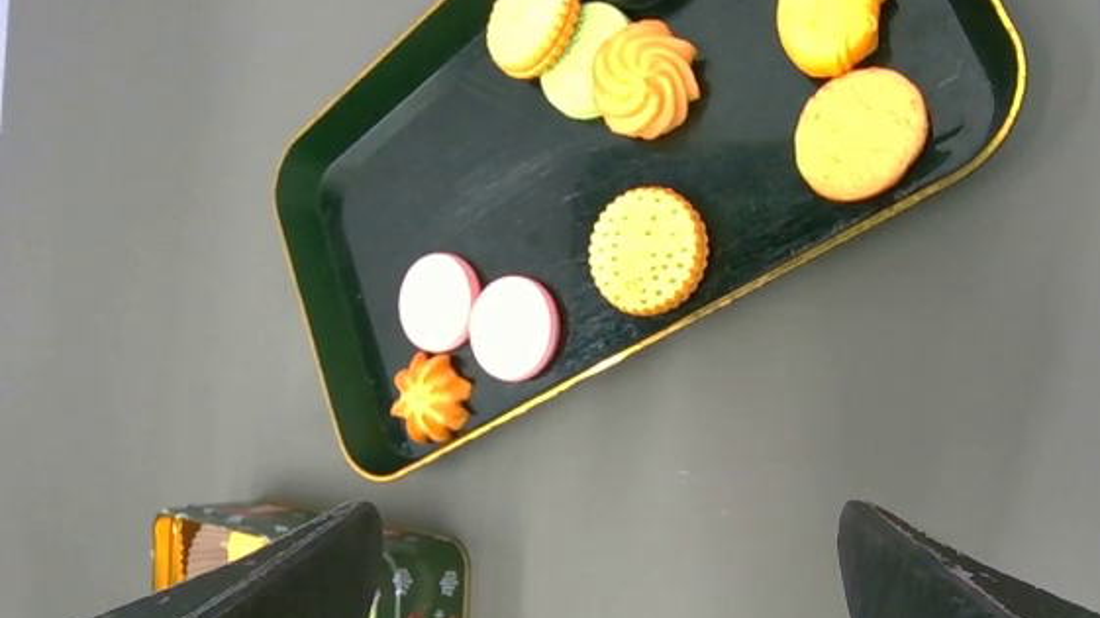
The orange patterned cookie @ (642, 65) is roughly 3.8 centimeters across.
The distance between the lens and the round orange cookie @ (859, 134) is 25.1 centimeters.
